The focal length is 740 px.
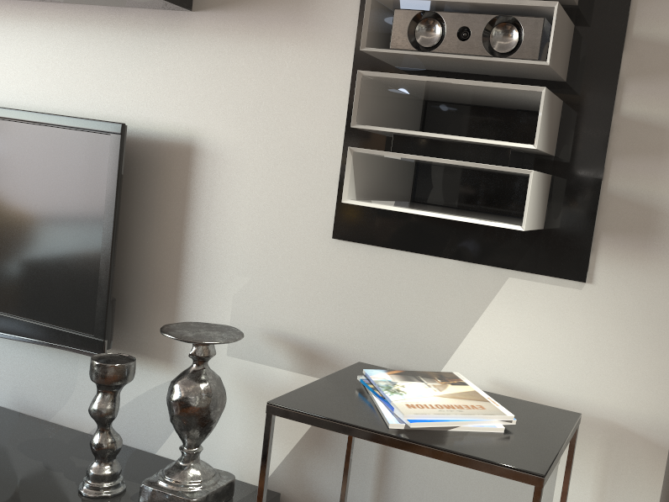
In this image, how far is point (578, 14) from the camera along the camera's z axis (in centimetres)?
172

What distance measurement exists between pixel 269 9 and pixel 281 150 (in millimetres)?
394

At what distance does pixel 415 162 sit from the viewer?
218 centimetres

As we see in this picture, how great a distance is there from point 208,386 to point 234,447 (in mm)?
341

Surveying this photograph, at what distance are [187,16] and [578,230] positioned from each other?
1.30m

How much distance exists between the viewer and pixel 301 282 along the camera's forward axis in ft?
6.95

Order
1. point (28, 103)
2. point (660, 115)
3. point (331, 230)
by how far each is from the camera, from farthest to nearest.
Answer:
point (28, 103), point (331, 230), point (660, 115)

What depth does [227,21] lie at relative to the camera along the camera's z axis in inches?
86.2

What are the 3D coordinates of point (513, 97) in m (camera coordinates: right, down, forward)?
(0.43, -0.37, 1.74)

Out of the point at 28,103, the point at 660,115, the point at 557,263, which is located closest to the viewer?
the point at 660,115

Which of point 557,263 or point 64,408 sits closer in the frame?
point 557,263

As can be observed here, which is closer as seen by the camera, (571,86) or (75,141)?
(571,86)

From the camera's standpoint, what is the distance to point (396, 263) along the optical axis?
78.1 inches

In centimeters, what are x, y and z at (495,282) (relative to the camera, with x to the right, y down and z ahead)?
(41, 8, 186)

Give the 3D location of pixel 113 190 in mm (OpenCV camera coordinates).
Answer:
(-626, -172, 2221)

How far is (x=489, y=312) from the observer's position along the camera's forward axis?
1869mm

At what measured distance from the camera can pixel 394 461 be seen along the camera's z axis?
201 cm

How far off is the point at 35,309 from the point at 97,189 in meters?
0.44

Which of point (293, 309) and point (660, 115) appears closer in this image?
point (660, 115)

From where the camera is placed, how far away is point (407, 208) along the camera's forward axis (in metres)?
1.76

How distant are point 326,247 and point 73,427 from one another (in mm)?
1111

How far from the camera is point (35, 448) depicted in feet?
7.73

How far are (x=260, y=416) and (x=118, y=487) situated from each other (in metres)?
0.41
